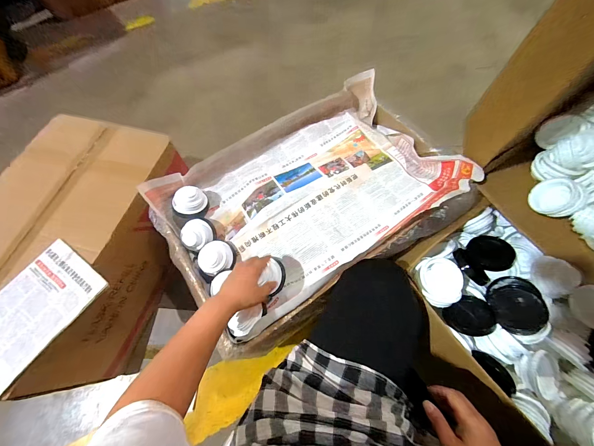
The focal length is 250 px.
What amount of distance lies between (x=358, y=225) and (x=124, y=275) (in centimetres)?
62.3

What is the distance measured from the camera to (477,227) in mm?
594

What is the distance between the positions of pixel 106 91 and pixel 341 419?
1.790 meters

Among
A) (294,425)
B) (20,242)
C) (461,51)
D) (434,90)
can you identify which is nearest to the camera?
(294,425)

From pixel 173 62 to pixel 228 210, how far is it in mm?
1254

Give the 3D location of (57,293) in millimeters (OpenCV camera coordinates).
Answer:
(-516, 151, 543)

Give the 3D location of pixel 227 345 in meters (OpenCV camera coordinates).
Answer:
(-0.136, 0.239, 0.494)

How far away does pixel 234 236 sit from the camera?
634 mm

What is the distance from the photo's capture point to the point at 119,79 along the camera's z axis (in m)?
1.387

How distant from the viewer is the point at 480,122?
0.579 m

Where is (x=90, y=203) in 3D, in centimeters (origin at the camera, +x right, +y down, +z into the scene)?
(-56.7, -5.3, 69.1)

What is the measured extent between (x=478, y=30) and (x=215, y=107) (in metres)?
1.410

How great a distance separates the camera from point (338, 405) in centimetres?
36.8

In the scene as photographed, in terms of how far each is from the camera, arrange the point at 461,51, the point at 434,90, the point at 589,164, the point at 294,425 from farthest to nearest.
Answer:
1. the point at 434,90
2. the point at 461,51
3. the point at 589,164
4. the point at 294,425

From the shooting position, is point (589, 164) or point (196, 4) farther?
point (196, 4)

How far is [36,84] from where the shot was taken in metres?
1.298

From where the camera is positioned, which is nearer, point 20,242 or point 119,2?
point 20,242

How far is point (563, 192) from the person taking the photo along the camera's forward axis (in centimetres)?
54.3

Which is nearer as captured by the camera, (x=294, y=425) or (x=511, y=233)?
(x=294, y=425)

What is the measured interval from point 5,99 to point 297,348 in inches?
74.63

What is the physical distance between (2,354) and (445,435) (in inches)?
31.73

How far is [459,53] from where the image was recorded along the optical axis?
55.05 inches

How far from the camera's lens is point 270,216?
0.634m
